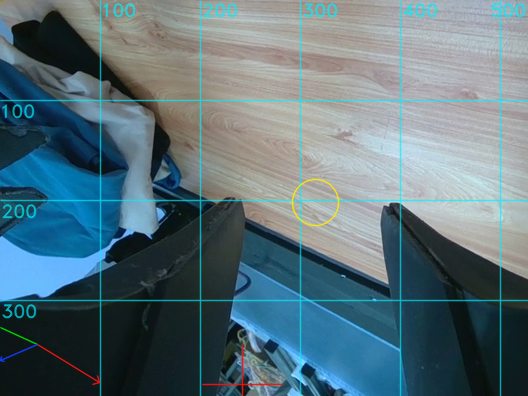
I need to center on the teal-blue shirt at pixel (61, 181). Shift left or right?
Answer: Left.
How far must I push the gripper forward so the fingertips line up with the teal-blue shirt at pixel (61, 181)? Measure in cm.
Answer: 19.4 centimetres.
